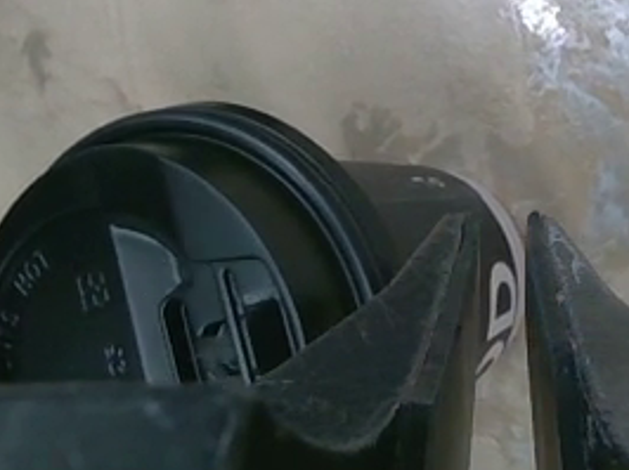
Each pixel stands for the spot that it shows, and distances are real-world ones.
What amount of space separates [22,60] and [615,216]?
0.822ft

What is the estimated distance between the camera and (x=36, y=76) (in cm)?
38.2

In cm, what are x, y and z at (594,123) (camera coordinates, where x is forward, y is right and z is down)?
(24.0, 7.4, -2.9)

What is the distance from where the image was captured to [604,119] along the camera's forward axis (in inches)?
9.38

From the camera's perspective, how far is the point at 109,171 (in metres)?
0.17

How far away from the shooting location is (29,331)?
0.18 m

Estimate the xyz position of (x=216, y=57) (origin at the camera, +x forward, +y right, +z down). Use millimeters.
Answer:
(323, -32, -60)

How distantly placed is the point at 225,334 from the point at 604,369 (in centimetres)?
8.7

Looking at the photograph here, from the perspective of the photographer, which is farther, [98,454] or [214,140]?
[214,140]

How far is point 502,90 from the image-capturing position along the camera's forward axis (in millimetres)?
256

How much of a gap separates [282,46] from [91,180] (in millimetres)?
145

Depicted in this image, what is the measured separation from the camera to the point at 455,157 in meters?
0.27

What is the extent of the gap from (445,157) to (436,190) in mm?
37

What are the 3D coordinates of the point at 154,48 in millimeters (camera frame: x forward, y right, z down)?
(341, -55, -67)

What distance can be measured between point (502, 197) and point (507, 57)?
4.0 cm

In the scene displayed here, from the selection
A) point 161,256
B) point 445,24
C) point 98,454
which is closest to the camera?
point 98,454

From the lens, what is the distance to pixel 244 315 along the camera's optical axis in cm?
15.7

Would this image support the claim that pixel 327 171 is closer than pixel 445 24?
Yes

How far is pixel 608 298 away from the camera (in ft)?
0.34

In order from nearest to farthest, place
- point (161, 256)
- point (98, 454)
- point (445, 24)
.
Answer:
point (98, 454)
point (161, 256)
point (445, 24)

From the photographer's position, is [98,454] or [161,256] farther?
[161,256]

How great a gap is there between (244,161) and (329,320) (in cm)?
7.3

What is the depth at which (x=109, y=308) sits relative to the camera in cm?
17.3
